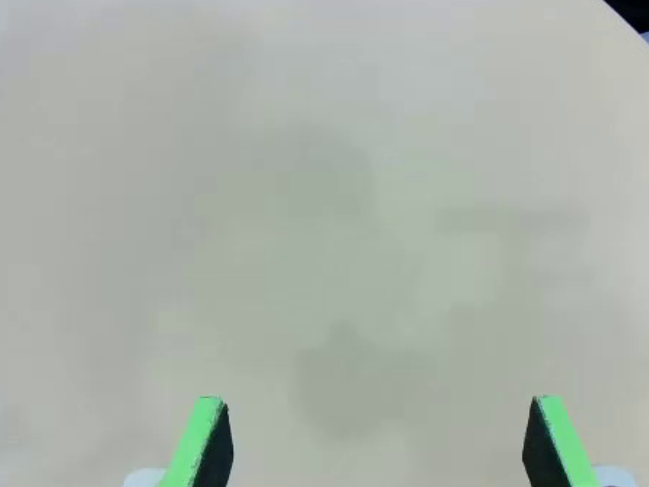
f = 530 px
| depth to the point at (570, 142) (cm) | 29.4 |
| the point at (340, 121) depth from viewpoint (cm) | 27.9 |
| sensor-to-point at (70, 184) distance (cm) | 25.8 |
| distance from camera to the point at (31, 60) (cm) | 26.7 |
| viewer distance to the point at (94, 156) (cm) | 26.2 |
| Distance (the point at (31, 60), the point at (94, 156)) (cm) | 8.1 |
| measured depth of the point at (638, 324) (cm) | 27.8 |
